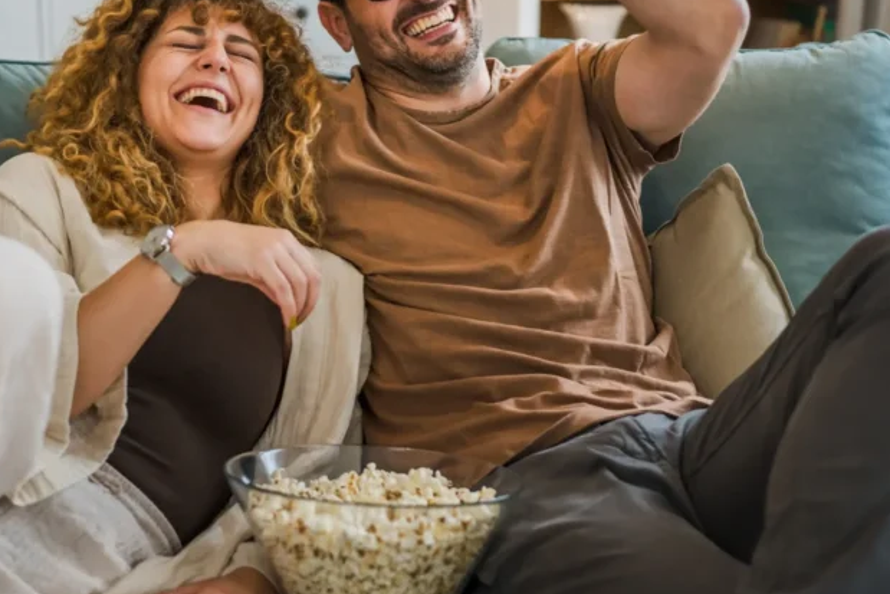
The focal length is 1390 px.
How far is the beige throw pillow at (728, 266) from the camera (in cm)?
169.3
